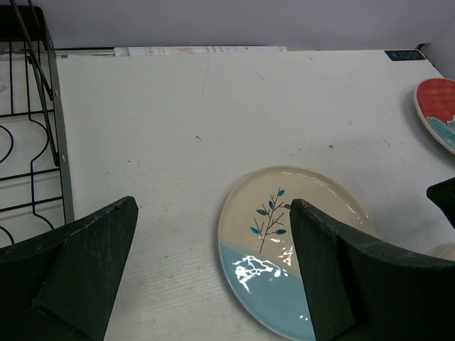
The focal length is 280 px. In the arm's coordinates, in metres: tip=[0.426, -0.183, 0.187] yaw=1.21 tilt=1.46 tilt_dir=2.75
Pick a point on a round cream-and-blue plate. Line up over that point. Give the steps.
Round cream-and-blue plate: at (259, 263)
Spot straight below the gripper: (178, 275)
Offset right in the picture ≈ 0.087 m
Offset up in the picture ≈ 0.016 m
Picture right, in the arm's axes = (cos(yaw), sin(yaw)) = (cos(1.21), sin(1.21)) = (0.353, 0.936)
Picture up, in the arm's axes = (-sin(yaw), cos(yaw)) = (-0.936, 0.353)
Move = offset right × picture right + offset up × picture up = 0.087 × (0.353, 0.936) + 0.016 × (-0.936, 0.353) = (0.016, 0.087) m
Goal = tip + move = (0.426, -0.183) + (0.016, 0.087) = (0.442, -0.096) m
Length of the move = √(0.016² + 0.087²) = 0.088 m
Lined up to begin with (within 0.02 m)? 0.088 ≥ 0.02, so no
